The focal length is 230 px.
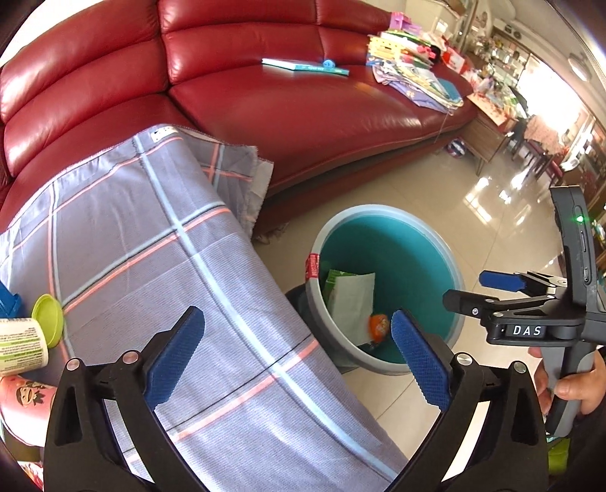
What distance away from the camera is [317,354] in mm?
159

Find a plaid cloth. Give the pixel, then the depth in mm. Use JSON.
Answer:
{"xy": [152, 242], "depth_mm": 187}

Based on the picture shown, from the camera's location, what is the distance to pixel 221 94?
0.51 meters

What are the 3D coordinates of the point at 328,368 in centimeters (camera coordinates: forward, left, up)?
(15.5, -2.4, -9.0)

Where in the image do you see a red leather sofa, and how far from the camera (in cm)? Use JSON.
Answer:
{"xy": [265, 95], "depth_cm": 50.7}

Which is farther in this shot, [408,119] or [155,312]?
[408,119]

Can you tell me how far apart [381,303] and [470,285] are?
2.241 feet

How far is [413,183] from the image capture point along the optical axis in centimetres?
107.2

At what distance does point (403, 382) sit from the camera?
22.47 inches

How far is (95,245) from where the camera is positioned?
0.17 m

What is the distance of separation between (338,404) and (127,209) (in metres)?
0.27

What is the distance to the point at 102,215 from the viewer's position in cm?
19.4

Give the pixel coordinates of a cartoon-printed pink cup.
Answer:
(23, 401)

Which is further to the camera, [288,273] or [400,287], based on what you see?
[288,273]

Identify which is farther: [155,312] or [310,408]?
[155,312]

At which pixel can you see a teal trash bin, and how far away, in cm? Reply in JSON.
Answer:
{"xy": [451, 265], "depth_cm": 29.0}

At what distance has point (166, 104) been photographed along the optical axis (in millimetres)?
499

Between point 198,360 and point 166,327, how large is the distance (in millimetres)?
36

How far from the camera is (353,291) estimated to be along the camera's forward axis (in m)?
0.39

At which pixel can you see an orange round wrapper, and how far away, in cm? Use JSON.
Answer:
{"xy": [379, 326], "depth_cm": 39.0}

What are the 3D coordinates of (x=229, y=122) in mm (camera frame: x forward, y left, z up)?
(425, 139, 259)

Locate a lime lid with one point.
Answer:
(48, 320)

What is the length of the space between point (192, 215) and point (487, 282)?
1.051 feet
